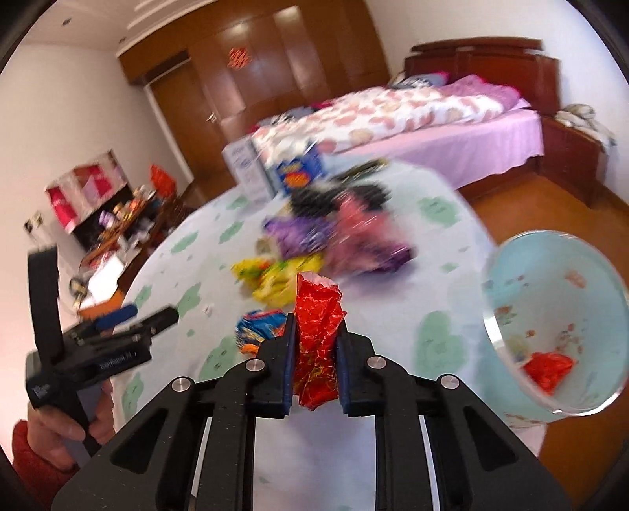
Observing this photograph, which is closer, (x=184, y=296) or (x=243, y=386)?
(x=243, y=386)

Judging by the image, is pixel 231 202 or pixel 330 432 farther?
pixel 231 202

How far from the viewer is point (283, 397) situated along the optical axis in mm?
67

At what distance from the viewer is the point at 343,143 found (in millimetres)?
957

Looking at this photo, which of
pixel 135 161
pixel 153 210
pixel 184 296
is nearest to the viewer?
pixel 184 296

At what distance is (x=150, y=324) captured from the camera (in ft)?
0.53

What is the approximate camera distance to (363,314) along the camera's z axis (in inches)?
7.70

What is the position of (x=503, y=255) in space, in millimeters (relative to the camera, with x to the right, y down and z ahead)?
(207, -3, 202)

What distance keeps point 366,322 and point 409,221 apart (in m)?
0.14

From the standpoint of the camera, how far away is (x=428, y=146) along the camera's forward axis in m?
0.93

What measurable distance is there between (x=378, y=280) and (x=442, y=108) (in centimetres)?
120.1

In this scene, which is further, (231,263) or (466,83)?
(466,83)

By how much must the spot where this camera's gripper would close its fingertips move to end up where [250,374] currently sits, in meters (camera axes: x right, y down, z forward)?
(-0.021, 0.002, -0.056)

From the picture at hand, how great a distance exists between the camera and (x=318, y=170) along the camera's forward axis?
1.397 feet

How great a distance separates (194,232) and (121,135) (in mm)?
2979

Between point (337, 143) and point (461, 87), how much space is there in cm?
126.4

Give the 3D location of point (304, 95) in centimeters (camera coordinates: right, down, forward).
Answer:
(-9.2, -226.9, 283.8)

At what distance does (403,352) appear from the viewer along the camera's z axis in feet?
0.51

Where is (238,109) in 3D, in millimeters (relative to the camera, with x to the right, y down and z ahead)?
(-1004, -2039, 2785)

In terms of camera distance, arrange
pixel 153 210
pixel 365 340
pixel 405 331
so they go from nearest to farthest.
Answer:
pixel 365 340, pixel 405 331, pixel 153 210

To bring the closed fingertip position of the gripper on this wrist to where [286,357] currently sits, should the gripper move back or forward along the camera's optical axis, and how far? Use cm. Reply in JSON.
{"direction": "back", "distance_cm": 4.4}

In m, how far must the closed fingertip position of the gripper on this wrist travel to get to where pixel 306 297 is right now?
0.03

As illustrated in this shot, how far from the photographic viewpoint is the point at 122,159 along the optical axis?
6.661ft

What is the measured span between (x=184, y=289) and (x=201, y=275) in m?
0.03

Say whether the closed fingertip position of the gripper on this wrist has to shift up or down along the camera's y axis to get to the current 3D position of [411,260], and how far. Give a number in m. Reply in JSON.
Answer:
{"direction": "up", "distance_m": 0.034}

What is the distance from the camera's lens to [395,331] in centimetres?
17.0

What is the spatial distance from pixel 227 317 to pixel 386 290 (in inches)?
6.70
